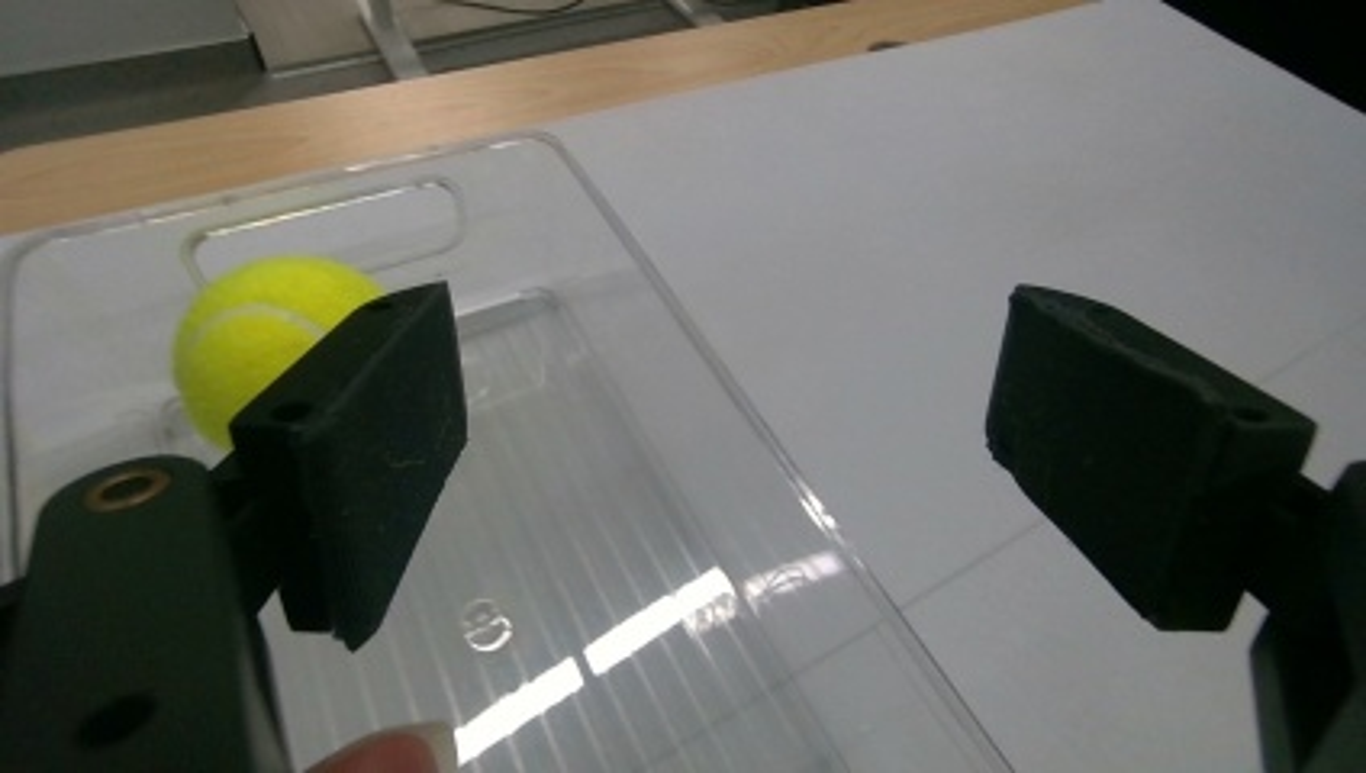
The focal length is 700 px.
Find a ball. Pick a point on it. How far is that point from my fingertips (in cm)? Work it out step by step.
Where the fingertips would meet: pixel (713, 356), depth ≈ 10.8 cm
Ball: pixel (259, 330), depth ≈ 18.6 cm
Ahead = object depth - fingertip depth = 18.6 - 10.8 = 7.8 cm
Right of the fingertips ≈ -11.8 cm
Down from the fingertips ≈ -1.1 cm
Distance = √(ahead² + right² + down²) = √(7.8² + (-11.8)² + (-1.1)²) = 14.2 cm
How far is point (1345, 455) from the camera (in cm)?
29.6
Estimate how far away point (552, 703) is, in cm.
19.8
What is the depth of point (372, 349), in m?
0.082
